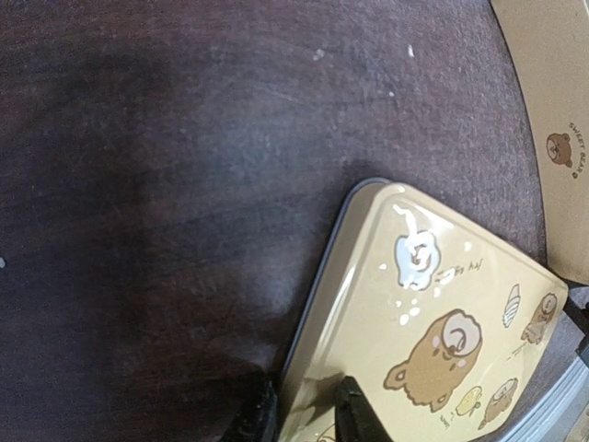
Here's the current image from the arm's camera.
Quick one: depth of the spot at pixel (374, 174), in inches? 3.8
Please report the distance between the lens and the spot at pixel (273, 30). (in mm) 77
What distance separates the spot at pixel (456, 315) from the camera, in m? 0.109
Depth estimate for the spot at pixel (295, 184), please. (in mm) 88
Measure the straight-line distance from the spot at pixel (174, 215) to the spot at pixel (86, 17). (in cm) 6.2
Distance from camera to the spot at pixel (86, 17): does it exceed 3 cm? yes
